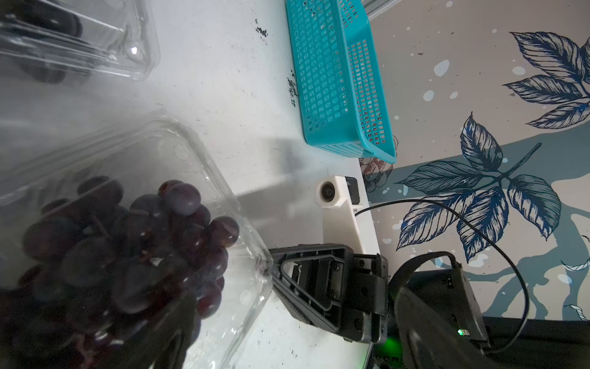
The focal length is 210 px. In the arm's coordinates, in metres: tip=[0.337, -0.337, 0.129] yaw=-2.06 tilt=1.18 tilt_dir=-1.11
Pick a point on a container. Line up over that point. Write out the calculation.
Container: pixel (58, 36)
Spot straight below the gripper: (172, 287)
Error right in the image ≈ -0.099 m
Error up in the image ≈ 0.126 m
Image right, in the arm's axes = (cos(yaw), sin(yaw)) = (cos(-2.06), sin(-2.06)) = (-0.470, -0.883)
Image up, in the arm's axes = (-sin(yaw), cos(yaw)) = (0.883, -0.470)
Move = error right · image right + error up · image up = -0.099 · (-0.470, -0.883) + 0.126 · (0.883, -0.470) = (0.158, 0.028) m
Goal = tip + move = (0.337, -0.337) + (0.158, 0.028) = (0.495, -0.309) m
Length of the move = √(0.158² + 0.028²) = 0.160 m
Lined up to begin with (within 0.02 m)? 0.160 ≥ 0.02, so no
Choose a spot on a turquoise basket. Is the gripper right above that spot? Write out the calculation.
Turquoise basket: pixel (347, 127)
Spot straight below the gripper: (172, 287)
Error right in the image ≈ 0.155 m
Error up in the image ≈ 0.185 m
Image right, in the arm's axes = (cos(yaw), sin(yaw)) = (cos(-2.06), sin(-2.06)) = (-0.470, -0.883)
Image up, in the arm's axes = (-sin(yaw), cos(yaw)) = (0.883, -0.470)
Move = error right · image right + error up · image up = 0.155 · (-0.470, -0.883) + 0.185 · (0.883, -0.470) = (0.091, -0.224) m
Goal = tip + move = (0.337, -0.337) + (0.091, -0.224) = (0.428, -0.561) m
Length of the move = √(0.091² + (-0.224)²) = 0.242 m
Lined up (within 0.02 m)? 0.242 ≥ 0.02, so no
